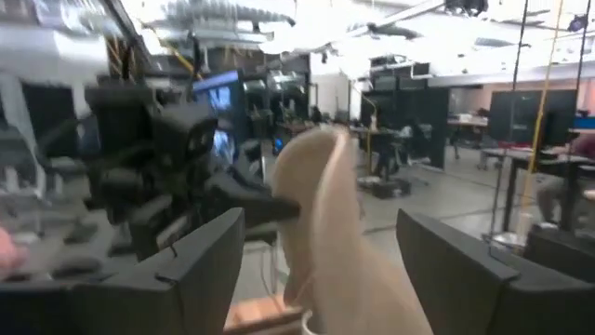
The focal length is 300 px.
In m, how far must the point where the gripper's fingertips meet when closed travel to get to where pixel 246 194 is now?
0.163

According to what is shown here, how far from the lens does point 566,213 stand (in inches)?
100.58

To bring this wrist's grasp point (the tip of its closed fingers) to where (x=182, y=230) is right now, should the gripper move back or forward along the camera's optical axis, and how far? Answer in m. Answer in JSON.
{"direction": "forward", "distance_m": 0.132}

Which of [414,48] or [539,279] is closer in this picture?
[539,279]

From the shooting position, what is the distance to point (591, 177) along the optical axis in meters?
2.438

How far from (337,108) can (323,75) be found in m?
0.639

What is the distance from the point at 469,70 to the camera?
4.955m

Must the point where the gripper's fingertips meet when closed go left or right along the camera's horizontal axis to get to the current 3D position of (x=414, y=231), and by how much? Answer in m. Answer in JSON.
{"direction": "right", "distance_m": 0.027}

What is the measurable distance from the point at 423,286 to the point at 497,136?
10.279 ft

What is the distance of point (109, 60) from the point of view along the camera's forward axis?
4.462 metres

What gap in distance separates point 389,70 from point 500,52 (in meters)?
1.733

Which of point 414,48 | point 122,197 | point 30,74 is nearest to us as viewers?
point 122,197

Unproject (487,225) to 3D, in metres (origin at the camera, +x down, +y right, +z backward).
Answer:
(0.663, 2.269, -3.519)

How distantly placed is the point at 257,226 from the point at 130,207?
136 mm

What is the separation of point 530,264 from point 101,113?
0.322 m

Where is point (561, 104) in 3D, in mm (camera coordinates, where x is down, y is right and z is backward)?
(-469, 1942, -2169)

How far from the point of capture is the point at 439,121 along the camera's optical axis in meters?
5.053

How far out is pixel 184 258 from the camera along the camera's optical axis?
6.7 cm

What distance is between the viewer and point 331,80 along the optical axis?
215.18 inches

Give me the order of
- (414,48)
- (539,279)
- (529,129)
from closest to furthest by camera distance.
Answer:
1. (539,279)
2. (529,129)
3. (414,48)

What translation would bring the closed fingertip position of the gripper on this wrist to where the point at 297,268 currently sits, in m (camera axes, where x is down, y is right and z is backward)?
(0.075, -0.008, -0.175)

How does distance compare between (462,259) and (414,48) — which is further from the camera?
(414,48)

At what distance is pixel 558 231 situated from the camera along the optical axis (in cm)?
203.3

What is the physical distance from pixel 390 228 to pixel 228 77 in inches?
121.22

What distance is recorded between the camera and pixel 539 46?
167.25 inches

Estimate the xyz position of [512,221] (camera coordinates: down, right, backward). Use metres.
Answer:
(0.527, 2.221, -3.043)

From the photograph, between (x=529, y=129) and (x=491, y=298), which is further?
(x=529, y=129)
